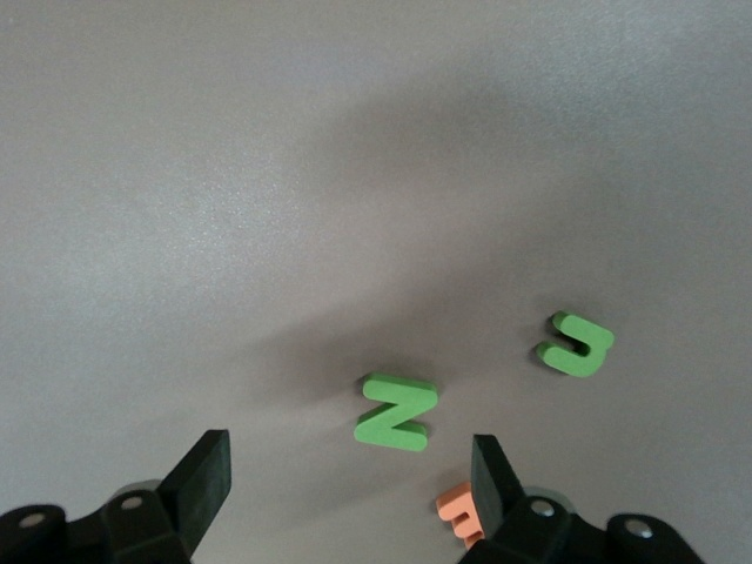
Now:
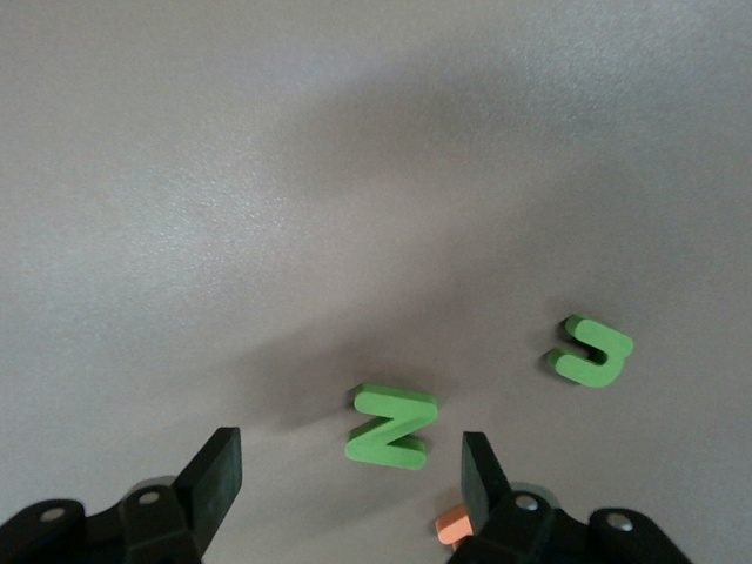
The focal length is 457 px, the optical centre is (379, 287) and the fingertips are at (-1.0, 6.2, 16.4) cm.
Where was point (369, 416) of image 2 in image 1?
[376, 402]
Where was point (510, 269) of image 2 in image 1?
[502, 270]
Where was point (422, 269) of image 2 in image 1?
[424, 270]
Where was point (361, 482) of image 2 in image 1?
[368, 462]
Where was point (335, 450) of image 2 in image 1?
[344, 433]
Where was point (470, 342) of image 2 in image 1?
[467, 335]
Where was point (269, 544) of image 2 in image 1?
[282, 520]
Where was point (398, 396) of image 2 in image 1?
[403, 384]
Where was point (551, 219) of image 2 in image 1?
[539, 225]
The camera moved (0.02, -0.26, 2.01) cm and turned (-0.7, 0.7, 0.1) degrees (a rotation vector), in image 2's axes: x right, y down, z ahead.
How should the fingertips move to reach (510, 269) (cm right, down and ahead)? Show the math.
Match in image 1: (502, 270)
Lens distortion: small
Without the rotation = (502, 270) rotated by (0.7, -0.7, -0.1) degrees = (496, 264)
Parallax in x = 496 - 510 = -14 px
Pixels from centre = 496 - 379 = 117 px
Depth = (focal length * move right - pixels from centre * move ahead) / parallax = (457 * 0.02 - 117 * 2.01) / (-14) = (9.14 - 235.17) / (-14) = -226.03 / (-14) = 16.1 cm
Right of the camera = (x - centre x) * depth / focal length = (510 - 379) * 16.1 / 457 = 4.6 cm
Down from the camera = (y - centre y) * depth / focal length = (269 - 287) * 16.1 / 457 = -0.6 cm
From the fingertips = (right, down, depth) - fingertips = (4.6, -0.6, 16.1) - (-1.0, 6.2, 16.4) = (5.6, -6.8, -0.3) cm
Between the fingers? no
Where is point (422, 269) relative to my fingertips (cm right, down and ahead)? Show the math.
Match in image 1: (424, 270)
Lens distortion: small
Without the rotation = (424, 270) rotated by (0.7, -0.7, -0.1) degrees = (418, 264)
Parallax in y = 264 - 269 = -5 px, too small to triangulate
Depth ≈ 16.7 cm
Right of the camera = (x - centre x) * depth / focal length = (422 - 379) * 16.7 / 457 = 1.6 cm
Down from the camera = (y - centre y) * depth / focal length = (269 - 287) * 16.7 / 457 = -0.7 cm
From the fingertips = (right, down, depth) - fingertips = (1.6, -0.7, 16.7) - (-1.0, 6.2, 16.4) = (2.6, -6.9, 0.3) cm
Between the fingers? no
